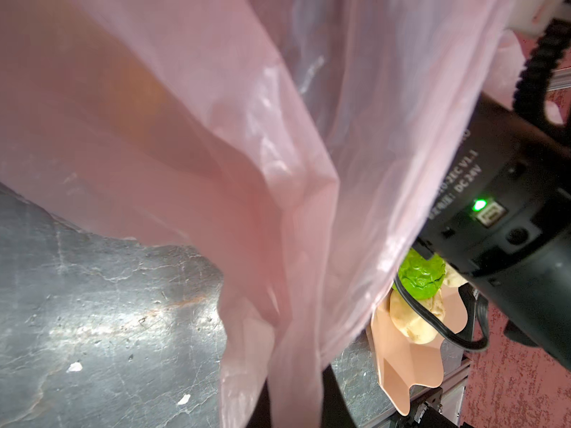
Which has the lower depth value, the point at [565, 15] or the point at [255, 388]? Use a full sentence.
Of the point at [565, 15] and the point at [255, 388], the shallower in depth is the point at [565, 15].
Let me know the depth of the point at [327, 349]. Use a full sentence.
The point at [327, 349] has a depth from the camera of 84 millimeters.
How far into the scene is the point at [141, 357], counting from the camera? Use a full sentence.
Measured from the camera, the point at [141, 357] is 175 millimeters away.
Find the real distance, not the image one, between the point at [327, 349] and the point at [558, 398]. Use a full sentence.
In the real scene, the point at [327, 349] and the point at [558, 398] are separated by 820 millimeters, point to point.
